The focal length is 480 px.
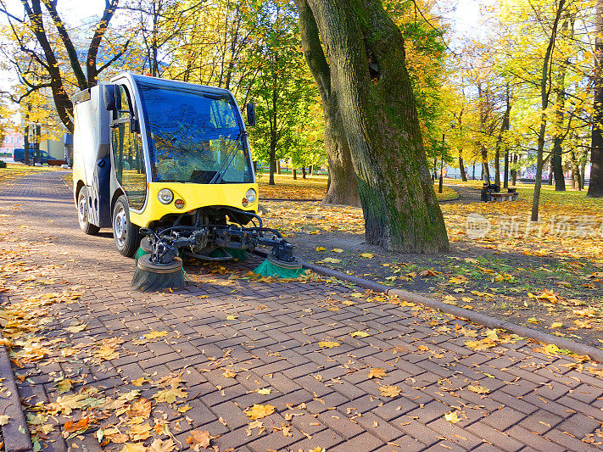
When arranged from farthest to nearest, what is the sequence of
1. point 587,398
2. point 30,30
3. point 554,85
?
point 30,30 > point 554,85 > point 587,398

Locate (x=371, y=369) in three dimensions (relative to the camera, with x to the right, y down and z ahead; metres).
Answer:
(0.59, 1.21, 4.03)

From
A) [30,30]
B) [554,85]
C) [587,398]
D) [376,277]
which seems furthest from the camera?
[30,30]

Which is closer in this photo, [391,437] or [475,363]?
[391,437]

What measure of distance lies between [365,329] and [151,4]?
64.6 ft

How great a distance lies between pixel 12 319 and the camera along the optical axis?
4.92 meters

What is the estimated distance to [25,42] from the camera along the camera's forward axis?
21.6m

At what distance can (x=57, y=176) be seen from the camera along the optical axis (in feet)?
112

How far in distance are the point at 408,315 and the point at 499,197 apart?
2063 cm

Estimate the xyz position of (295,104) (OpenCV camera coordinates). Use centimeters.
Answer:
(-34, -719, 2833)

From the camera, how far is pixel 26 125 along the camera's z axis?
42.1 metres

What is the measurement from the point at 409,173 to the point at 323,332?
438 centimetres

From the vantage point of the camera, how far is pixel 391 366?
4.10m

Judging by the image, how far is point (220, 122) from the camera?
799 centimetres

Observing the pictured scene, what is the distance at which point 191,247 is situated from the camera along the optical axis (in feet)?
23.8

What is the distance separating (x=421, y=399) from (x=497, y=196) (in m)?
22.5

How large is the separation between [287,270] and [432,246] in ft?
9.61

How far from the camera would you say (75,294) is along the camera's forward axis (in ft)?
19.5

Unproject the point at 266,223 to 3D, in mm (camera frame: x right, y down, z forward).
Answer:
(-922, -68, 12749)

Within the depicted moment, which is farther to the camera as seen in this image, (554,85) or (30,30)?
(30,30)

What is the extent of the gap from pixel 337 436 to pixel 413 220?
590 cm

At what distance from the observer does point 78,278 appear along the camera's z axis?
6.75 meters

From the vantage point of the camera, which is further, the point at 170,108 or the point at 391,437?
the point at 170,108
